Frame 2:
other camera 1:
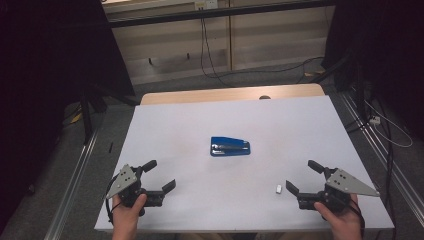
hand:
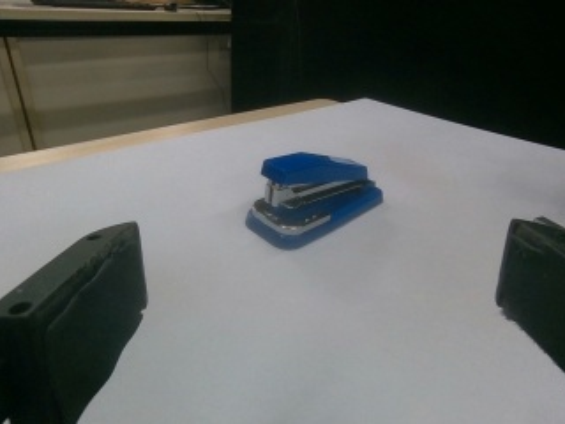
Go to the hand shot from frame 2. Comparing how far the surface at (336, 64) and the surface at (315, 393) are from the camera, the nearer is the surface at (315, 393).
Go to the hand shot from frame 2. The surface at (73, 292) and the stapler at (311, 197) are 0.258 metres apart.
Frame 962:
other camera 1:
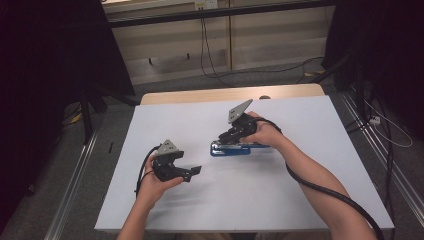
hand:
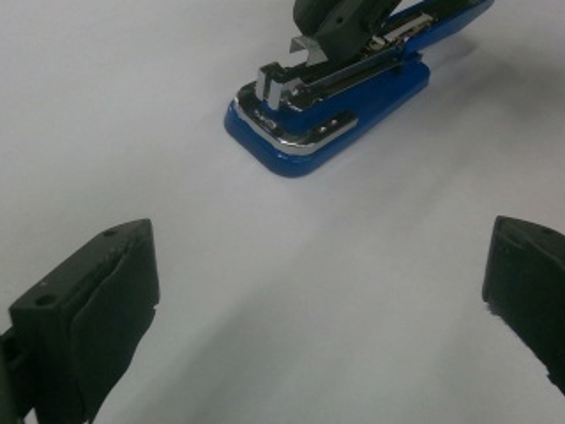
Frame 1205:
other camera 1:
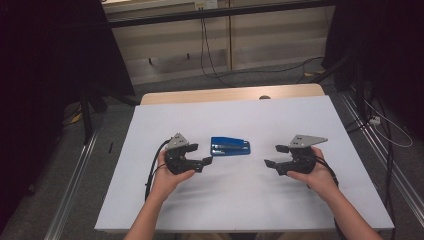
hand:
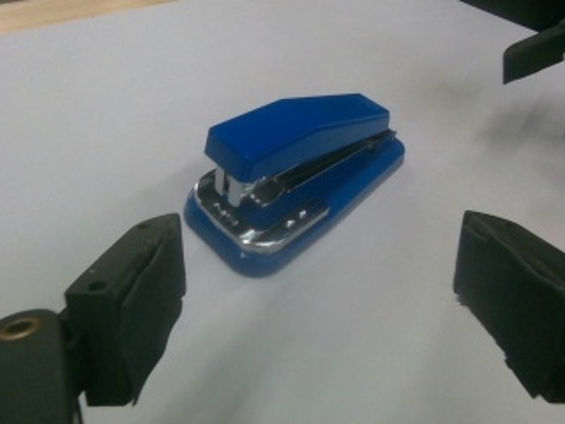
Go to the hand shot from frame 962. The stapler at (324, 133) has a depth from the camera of 0.188 metres.
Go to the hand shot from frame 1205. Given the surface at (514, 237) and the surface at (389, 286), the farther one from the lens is the surface at (389, 286).
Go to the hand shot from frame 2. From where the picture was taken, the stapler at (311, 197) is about 0.314 metres away.
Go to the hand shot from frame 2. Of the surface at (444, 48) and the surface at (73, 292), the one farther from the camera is the surface at (444, 48).
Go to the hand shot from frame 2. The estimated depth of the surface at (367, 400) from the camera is 0.187 metres.
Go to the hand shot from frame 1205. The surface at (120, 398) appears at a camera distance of 0.069 metres.
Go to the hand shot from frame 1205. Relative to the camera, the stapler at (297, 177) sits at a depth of 0.177 metres.
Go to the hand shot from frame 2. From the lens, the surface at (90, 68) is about 1.422 metres away.
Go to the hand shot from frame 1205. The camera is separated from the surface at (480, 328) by 0.169 metres.
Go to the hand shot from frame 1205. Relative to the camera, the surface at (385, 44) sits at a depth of 0.359 metres.
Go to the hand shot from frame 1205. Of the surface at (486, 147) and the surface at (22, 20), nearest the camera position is the surface at (486, 147).
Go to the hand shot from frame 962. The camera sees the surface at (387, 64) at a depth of 0.220 metres.
